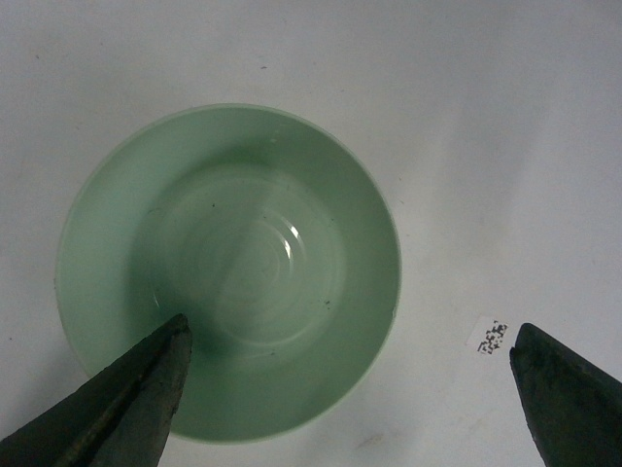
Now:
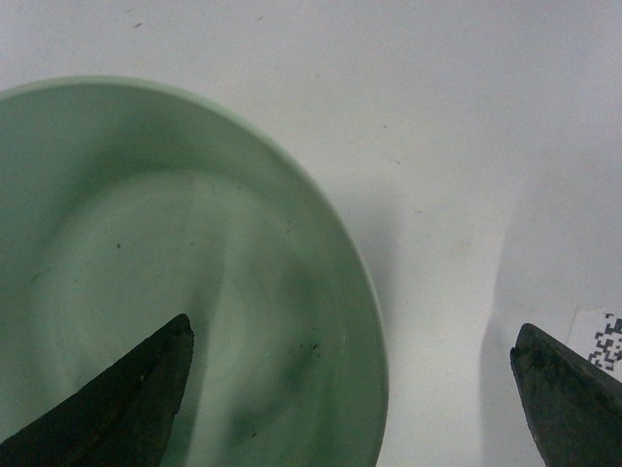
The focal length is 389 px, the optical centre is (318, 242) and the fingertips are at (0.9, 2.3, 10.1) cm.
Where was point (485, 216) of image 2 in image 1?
[443, 246]
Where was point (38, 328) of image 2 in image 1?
[140, 247]
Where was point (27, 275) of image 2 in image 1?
[146, 209]
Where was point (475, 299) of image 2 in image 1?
[428, 297]
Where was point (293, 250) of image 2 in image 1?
[330, 239]
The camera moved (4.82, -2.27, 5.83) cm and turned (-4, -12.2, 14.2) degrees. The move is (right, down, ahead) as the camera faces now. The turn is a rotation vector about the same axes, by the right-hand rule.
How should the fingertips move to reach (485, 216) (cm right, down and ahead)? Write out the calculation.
Match in image 1: (443, 246)
Lens distortion: small
Corrected for the turn = (443, 246) rotated by (4, 12.2, -14.2) degrees = (536, 173)
Disparity in x = 536 − 485 = 51 px
Pixels from centre = 536 − 318 = 218 px
Depth = (focal length × move right − pixels from centre × move ahead) ÷ disparity = (389 × 4.82 − 218 × 5.83) ÷ 51 = (1874.98 − 1270.94) ÷ 51 = 604.04 ÷ 51 = 11.8 cm
Right of the camera = (x − centre x) × depth ÷ focal length = (485 − 318) × 11.8 ÷ 389 = 5.1 cm
Down from the camera = (y − centre y) × depth ÷ focal length = (216 − 242) × 11.8 ÷ 389 = -0.8 cm
From the fingertips = (right, down, depth) − fingertips = (5.1, -0.8, 11.8) − (0.9, 2.3, 10.1) = (4.2, -3.1, 1.7) cm
Between the fingers? no
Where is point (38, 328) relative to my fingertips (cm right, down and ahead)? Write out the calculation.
Match in image 1: (140, 247)
Lens distortion: small
Corrected for the turn = (140, 247) rotated by (4, 12.2, -14.2) degrees = (235, 251)
Disparity in x = 235 − 38 = 197 px
Pixels from centre = 235 − 318 = -83 px
Depth = (focal length × move right − pixels from centre × move ahead) ÷ disparity = (389 × 4.82 − (-83) × 5.83) ÷ 197 = (1874.98 − (-483.89)) ÷ 197 = 2358.87 ÷ 197 = 12.0 cm
Right of the camera = (x − centre x) × depth ÷ focal length = (38 − 318) × 12.0 ÷ 389 = -8.6 cm
Down from the camera = (y − centre y) × depth ÷ focal length = (328 − 242) × 12.0 ÷ 389 = 2.7 cm
From the fingertips = (right, down, depth) − fingertips = (-8.6, 2.7, 12.0) − (0.9, 2.3, 10.1) = (-9.5, 0.4, 1.9) cm
Between the fingers? no
